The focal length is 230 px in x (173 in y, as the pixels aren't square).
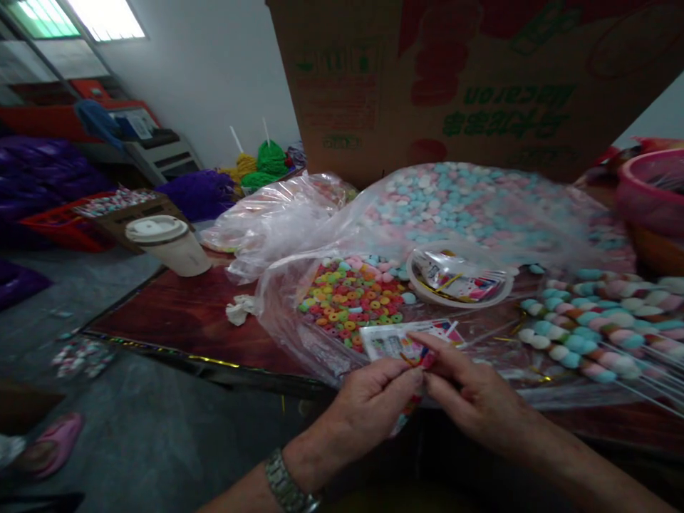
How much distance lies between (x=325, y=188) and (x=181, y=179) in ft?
6.730

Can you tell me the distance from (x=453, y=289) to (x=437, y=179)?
335 mm

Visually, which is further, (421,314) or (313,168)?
(313,168)

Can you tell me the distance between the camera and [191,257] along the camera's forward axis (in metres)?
0.442

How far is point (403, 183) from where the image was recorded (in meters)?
0.526

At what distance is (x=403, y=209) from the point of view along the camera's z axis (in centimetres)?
50.0

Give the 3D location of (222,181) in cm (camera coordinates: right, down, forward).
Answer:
(-103.7, -86.5, 200.4)

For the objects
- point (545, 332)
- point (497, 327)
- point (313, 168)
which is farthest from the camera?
point (313, 168)

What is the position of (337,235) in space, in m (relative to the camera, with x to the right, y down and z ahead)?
(-0.008, -0.051, 0.426)

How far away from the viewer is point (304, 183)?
2.040 feet

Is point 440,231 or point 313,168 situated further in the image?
point 313,168

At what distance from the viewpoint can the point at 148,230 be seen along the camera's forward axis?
0.389 m

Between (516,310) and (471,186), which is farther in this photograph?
(471,186)

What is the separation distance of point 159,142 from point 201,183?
550 millimetres

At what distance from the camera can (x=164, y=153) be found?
6.459 feet

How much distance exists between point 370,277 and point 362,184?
43.5 centimetres

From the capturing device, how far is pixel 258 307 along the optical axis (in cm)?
29.8

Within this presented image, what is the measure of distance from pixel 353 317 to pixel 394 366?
145mm

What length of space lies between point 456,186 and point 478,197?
6.0cm

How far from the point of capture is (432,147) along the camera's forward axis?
1.843 feet

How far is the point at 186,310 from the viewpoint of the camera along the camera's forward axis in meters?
0.407

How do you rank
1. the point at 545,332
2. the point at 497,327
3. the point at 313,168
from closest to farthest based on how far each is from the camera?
the point at 545,332 → the point at 497,327 → the point at 313,168

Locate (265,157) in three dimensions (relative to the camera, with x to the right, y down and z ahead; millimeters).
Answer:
(-597, -1028, 1803)
